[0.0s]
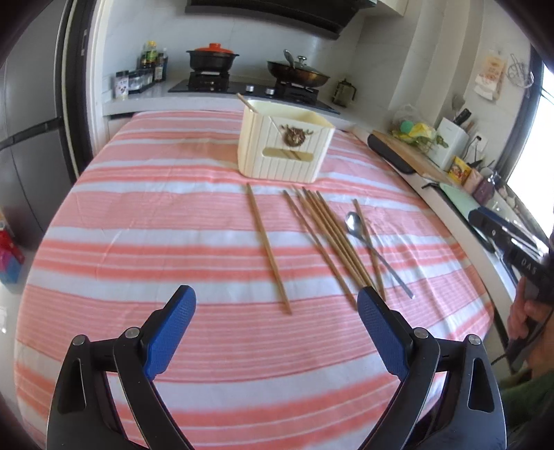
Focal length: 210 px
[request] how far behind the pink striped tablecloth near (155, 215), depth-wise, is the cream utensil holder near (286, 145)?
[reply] 8.2 cm.
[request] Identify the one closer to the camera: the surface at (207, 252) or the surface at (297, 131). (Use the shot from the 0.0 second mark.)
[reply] The surface at (207, 252).
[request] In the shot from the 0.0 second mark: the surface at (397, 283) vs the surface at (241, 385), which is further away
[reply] The surface at (397, 283).
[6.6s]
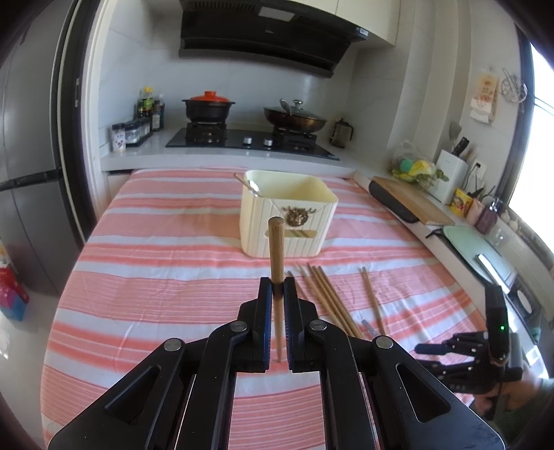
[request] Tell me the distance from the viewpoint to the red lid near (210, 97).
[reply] 79.4 cm.
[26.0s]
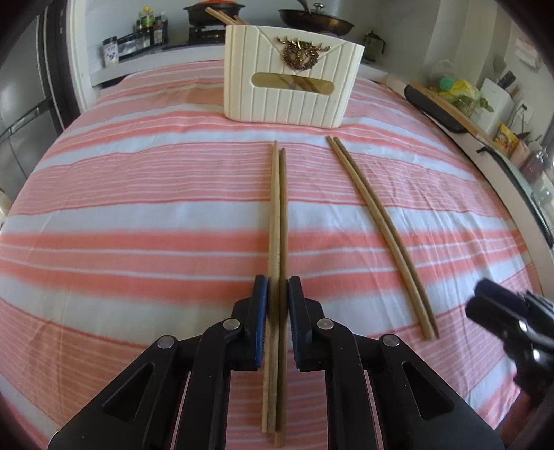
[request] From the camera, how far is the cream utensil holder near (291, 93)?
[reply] 21.4 cm.
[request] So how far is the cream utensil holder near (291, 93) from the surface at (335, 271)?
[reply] 20.3 cm.
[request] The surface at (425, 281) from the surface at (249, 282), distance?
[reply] 14.1 cm.
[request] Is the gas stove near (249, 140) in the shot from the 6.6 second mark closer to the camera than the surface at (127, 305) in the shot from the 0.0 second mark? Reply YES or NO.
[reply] NO.
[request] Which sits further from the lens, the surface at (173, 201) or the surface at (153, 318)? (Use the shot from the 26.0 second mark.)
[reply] The surface at (173, 201).
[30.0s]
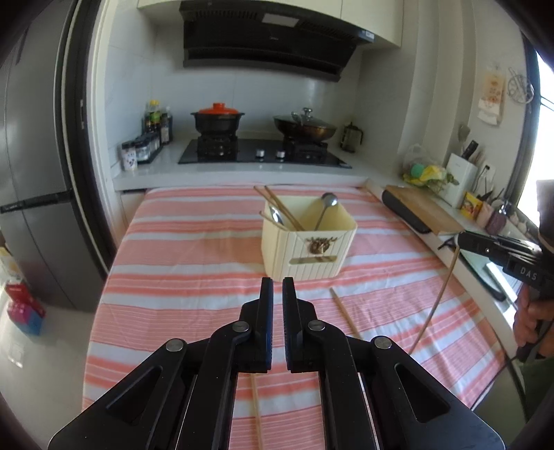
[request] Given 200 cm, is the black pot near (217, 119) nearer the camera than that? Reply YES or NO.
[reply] YES.
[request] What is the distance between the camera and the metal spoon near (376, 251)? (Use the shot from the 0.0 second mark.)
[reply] 32.4 cm.
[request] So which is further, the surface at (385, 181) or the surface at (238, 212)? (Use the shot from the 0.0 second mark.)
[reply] The surface at (385, 181).
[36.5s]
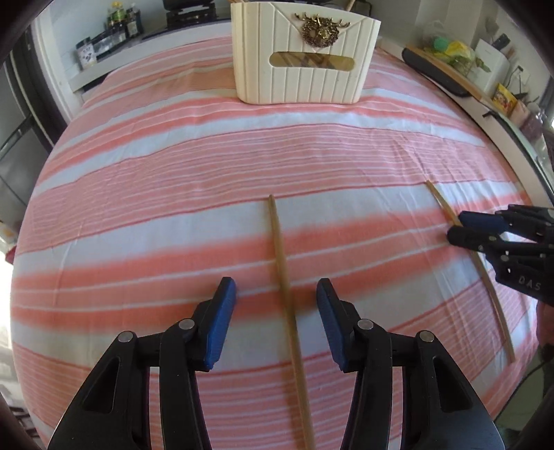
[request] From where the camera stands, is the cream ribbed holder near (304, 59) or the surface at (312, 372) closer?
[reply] The surface at (312, 372).
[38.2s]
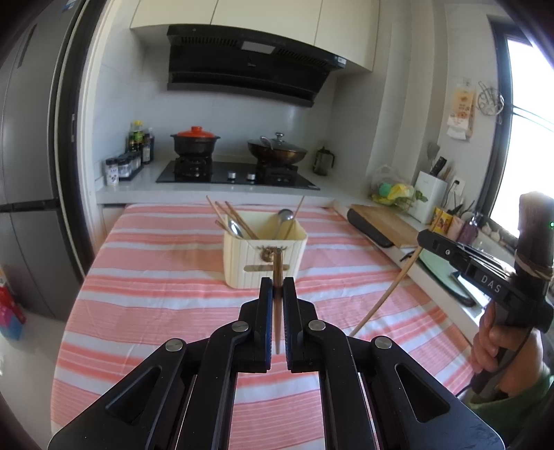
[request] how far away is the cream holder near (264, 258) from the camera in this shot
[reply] 41.6 cm.
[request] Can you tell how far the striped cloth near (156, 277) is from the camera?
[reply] 41.0 cm.
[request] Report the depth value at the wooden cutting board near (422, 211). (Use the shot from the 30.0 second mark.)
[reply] 61.8 cm.
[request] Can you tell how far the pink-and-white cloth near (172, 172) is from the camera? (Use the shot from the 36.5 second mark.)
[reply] 16.3 cm.
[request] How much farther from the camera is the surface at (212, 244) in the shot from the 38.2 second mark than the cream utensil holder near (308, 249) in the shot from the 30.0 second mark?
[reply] 19.1 cm.
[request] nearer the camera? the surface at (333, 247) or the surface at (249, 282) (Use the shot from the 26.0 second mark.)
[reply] The surface at (249, 282).
